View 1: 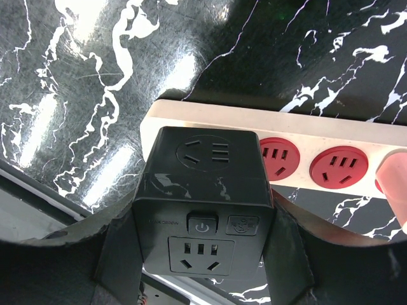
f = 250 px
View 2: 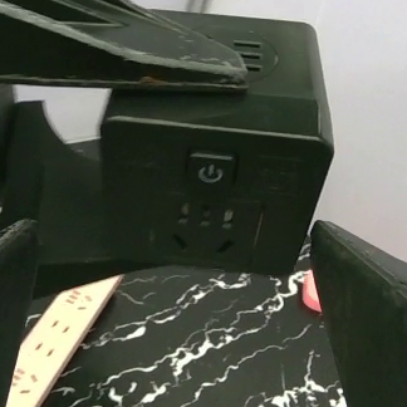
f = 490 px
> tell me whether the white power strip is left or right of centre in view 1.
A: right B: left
A: right
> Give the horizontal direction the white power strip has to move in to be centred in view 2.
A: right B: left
A: right
